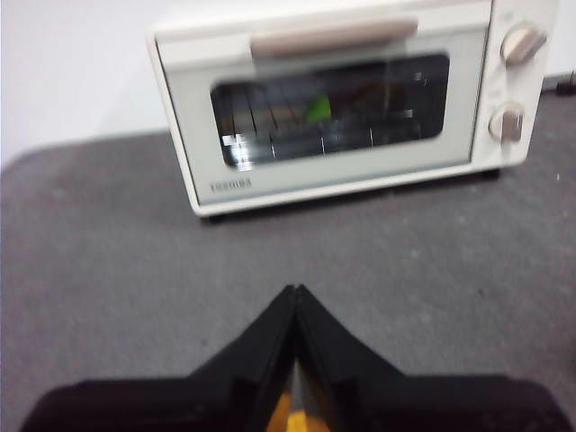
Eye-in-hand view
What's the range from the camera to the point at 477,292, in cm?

The camera is 33.1 centimeters from the point at 477,292.

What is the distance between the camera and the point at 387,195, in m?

It's 0.471 meters away.

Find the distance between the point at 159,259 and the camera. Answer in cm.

Roughly 41.0 centimeters from the viewpoint.

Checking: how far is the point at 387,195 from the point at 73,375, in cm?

Just about 34.8 centimeters.

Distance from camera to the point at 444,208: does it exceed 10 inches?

yep

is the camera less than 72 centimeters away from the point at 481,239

yep

